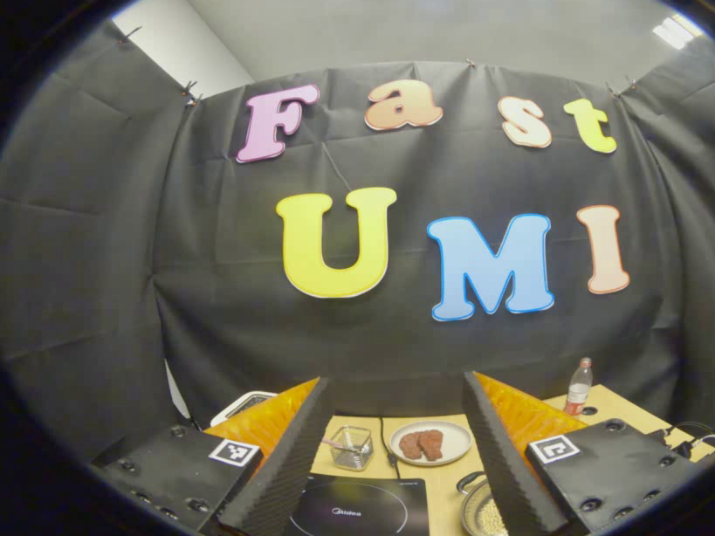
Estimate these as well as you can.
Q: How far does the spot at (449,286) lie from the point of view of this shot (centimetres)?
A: around 73.5 centimetres
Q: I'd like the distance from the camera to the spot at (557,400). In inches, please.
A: around 24.7 inches
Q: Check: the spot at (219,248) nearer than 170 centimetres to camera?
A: yes
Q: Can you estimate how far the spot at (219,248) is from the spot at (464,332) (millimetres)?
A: around 796 millimetres
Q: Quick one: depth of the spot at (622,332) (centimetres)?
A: around 60.5 centimetres
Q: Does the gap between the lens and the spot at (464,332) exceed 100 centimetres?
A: no
